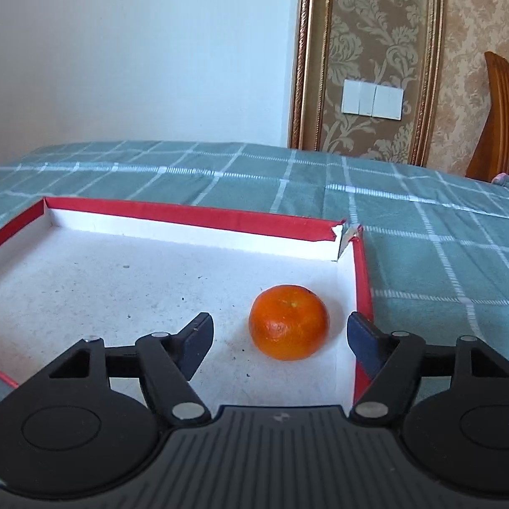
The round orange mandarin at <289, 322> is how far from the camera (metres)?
It's roughly 0.161m from the lens.
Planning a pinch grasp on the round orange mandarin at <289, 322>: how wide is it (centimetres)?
4.6cm or so.
